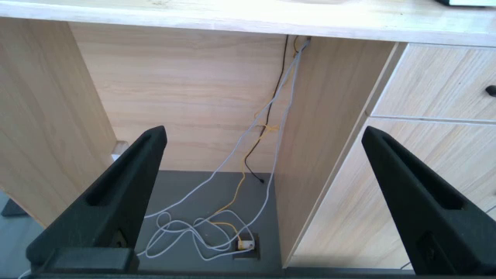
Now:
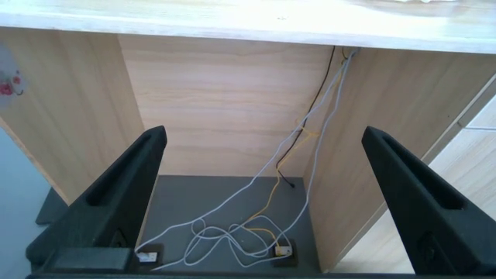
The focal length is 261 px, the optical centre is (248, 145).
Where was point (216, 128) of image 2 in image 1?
[181, 122]
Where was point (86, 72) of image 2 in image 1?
[27, 62]
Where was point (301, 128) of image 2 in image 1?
[264, 123]
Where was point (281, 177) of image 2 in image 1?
[250, 172]
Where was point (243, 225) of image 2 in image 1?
[208, 219]
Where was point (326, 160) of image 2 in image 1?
[287, 155]
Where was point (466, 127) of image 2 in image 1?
[370, 116]
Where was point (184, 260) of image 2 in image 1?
[145, 253]
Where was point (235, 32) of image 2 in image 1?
[83, 13]
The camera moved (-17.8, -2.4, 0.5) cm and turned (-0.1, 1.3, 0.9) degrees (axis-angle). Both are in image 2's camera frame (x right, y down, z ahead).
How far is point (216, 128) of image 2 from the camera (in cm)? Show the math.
In image 1: (181, 122)
Lens distortion: small
Without the rotation = (181, 122) rotated by (0.1, -1.3, -0.9) degrees = (174, 123)
Disparity in x = 174 − 216 = -42 px
Pixels from centre = 174 − 248 = -74 px
Depth = (focal length × move right − pixels from centre × move ahead) / disparity = (261 × (-17.8) − (-74) × 0.5) / (-42) = (-4645.8 − (-37)) / (-42) = -4608.8 / (-42) = 109.7 cm
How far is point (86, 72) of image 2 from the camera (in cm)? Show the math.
In image 1: (27, 62)
Lens distortion: small
Without the rotation = (27, 62) rotated by (0.1, -1.3, -0.9) degrees = (15, 63)
Disparity in x = 15 − 86 = -71 px
Pixels from centre = 15 − 248 = -233 px
Depth = (focal length × move right − pixels from centre × move ahead) / disparity = (261 × (-17.8) − (-233) × 0.5) / (-71) = (-4645.8 − (-116.5)) / (-71) = -4529.3 / (-71) = 63.8 cm
